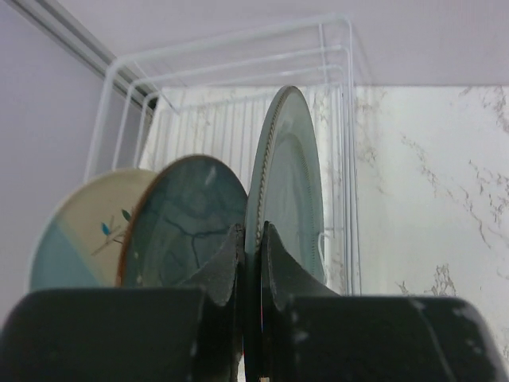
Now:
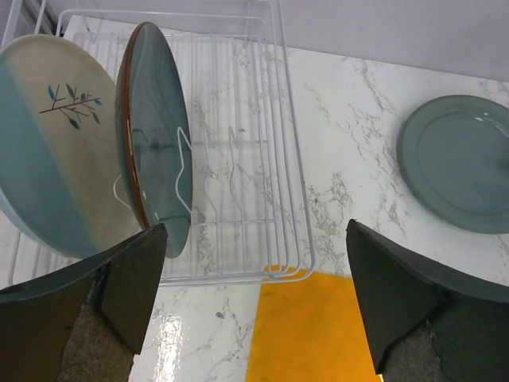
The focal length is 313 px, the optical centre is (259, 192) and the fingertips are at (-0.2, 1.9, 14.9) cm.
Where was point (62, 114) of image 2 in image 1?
[117, 243]
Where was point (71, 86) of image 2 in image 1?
[127, 209]
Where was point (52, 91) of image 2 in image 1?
[105, 226]
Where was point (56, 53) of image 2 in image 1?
[110, 186]
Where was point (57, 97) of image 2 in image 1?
[111, 229]
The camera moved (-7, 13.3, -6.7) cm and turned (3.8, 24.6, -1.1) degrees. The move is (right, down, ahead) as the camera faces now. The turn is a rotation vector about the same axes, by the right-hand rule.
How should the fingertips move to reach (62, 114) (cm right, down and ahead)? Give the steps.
In image 1: (117, 243)
Lens distortion: small
Without the rotation = (117, 243) rotated by (-3.8, -24.6, 1.1) degrees = (-108, 284)
Shift in x = -108 − 62 = -170 px
Pixels from centre = -108 − 259 = -367 px
Depth = (focal length × move right − pixels from centre × move ahead) / shift = (313 × (-7) − (-367) × (-6.7)) / (-170) = (-2191 − 2458.9) / (-170) = -4649.9 / (-170) = 27.4 cm
Right of the camera ≈ -17.5 cm
Down from the camera ≈ -6.9 cm
From the fingertips = (right, down, depth) − fingertips = (-17.5, -6.9, 27.4) − (-0.2, 1.9, 14.9) = (-17.3, -8.8, 12.5) cm
If I closed now, would that point be between the fingertips? no
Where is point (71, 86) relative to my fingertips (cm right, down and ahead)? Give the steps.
In image 1: (127, 209)
Lens distortion: small
Without the rotation = (127, 209) rotated by (-3.8, -24.6, 1.1) degrees = (-85, 235)
Shift in x = -85 − 71 = -156 px
Pixels from centre = -85 − 259 = -344 px
Depth = (focal length × move right − pixels from centre × move ahead) / shift = (313 × (-7) − (-344) × (-6.7)) / (-156) = (-2191 − 2304.8) / (-156) = -4495.8 / (-156) = 28.8 cm
Right of the camera ≈ -17.5 cm
Down from the camera ≈ -9.9 cm
From the fingertips = (right, down, depth) − fingertips = (-17.5, -9.9, 28.8) − (-0.2, 1.9, 14.9) = (-17.3, -11.8, 13.9) cm
If I closed now, would that point be between the fingertips? no
